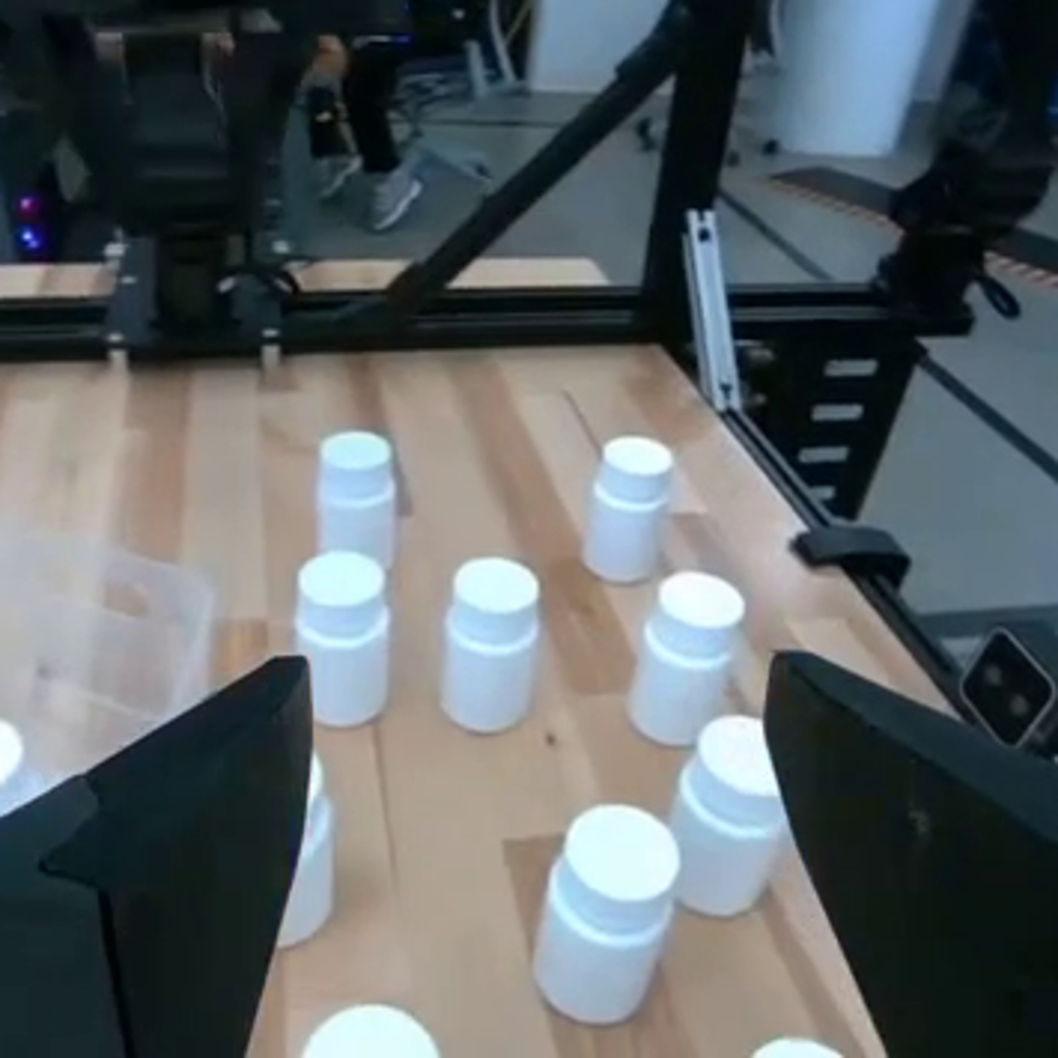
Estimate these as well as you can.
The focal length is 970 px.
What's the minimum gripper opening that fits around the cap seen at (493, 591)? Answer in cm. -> Just about 3.4 cm.
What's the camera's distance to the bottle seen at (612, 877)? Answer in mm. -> 292 mm from the camera.
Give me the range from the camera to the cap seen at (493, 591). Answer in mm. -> I'd estimate 400 mm.
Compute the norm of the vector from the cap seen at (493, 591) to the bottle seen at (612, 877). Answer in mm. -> About 139 mm, straight-line.
